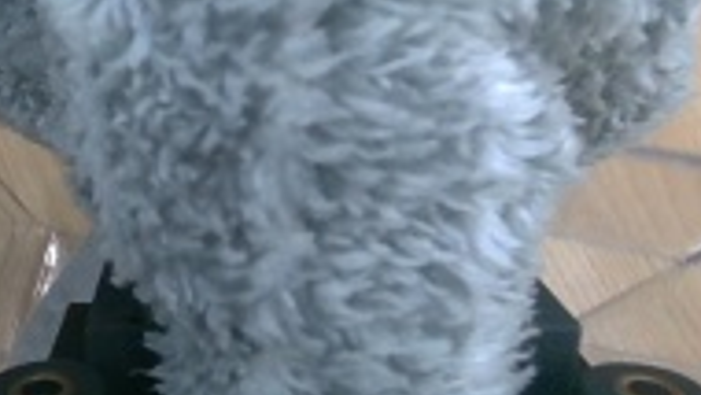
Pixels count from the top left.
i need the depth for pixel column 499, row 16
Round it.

Around 0.06 m.

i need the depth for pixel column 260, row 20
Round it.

Around 0.06 m.

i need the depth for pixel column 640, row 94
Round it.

Around 0.07 m.

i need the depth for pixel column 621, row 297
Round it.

Around 0.25 m.

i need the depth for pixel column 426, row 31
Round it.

Around 0.06 m.

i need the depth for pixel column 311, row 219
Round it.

Around 0.06 m.

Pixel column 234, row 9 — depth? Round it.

Around 0.06 m.

